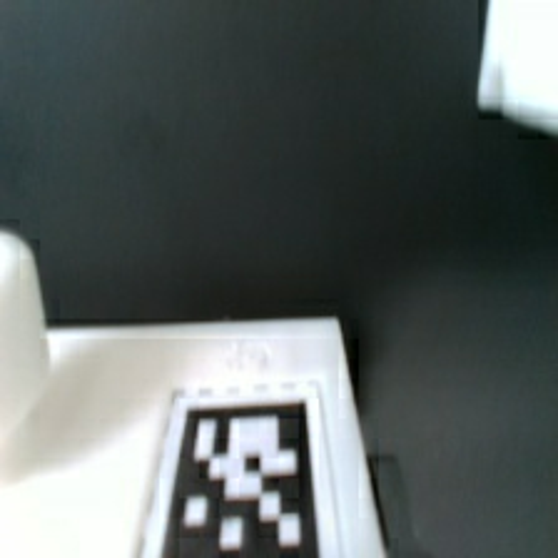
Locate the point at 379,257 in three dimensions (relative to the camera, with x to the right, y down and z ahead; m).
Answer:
(0.022, -0.002, 0.090)

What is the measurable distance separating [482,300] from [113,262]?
85mm

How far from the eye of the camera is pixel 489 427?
0.315 feet

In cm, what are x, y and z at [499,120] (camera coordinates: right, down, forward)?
(4.6, -1.8, 8.3)

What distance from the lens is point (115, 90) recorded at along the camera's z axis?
3.34 inches

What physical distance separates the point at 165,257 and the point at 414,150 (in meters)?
0.057

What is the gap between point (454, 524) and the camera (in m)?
0.101

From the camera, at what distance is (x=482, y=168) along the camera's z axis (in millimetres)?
85

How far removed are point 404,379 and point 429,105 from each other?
0.119 feet

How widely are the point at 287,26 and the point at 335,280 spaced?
0.108ft

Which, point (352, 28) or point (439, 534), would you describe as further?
point (439, 534)

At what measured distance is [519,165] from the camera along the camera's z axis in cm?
8.5

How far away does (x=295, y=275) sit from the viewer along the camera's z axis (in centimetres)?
9.1

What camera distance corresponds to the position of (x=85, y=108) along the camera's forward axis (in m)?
0.086

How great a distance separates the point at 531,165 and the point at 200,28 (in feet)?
0.236

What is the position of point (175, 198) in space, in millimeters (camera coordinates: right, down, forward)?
(-24, -10, 89)

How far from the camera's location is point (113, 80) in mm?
85

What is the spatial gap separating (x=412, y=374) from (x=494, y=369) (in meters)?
0.019

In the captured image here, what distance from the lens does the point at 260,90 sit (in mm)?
83
